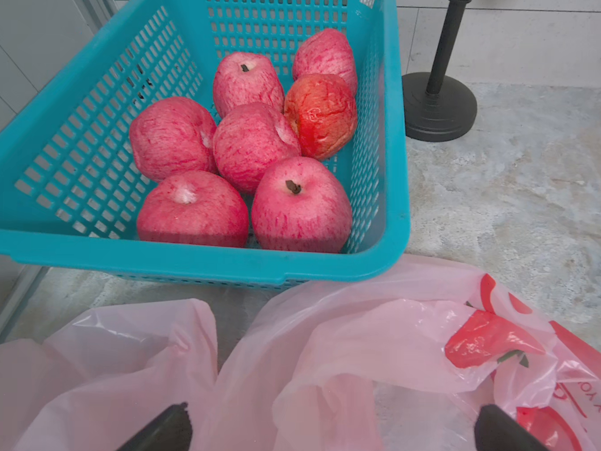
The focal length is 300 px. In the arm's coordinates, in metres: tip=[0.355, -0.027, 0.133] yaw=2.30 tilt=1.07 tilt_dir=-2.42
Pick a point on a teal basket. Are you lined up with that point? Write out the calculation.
Teal basket: pixel (57, 250)
Where the gripper would land if lowered straight down: (334, 438)
Offset right in the image ≈ -0.139 m
Offset up in the image ≈ 0.071 m
Image right, in the arm's axes = (cos(yaw), sin(yaw)) = (cos(2.30), sin(2.30)) = (-0.666, 0.746)
Image up, in the arm's axes = (-sin(yaw), cos(yaw)) = (-0.746, -0.666)
Move = offset right × image right + offset up × image up = -0.139 × (-0.666, 0.746) + 0.071 × (-0.746, -0.666) = (0.040, -0.151) m
Goal = tip + move = (0.355, -0.027) + (0.040, -0.151) = (0.395, -0.178) m
Length of the move = √(0.040² + (-0.151)²) = 0.156 m
Lined up (within 0.02 m)? 0.156 ≥ 0.02, so no
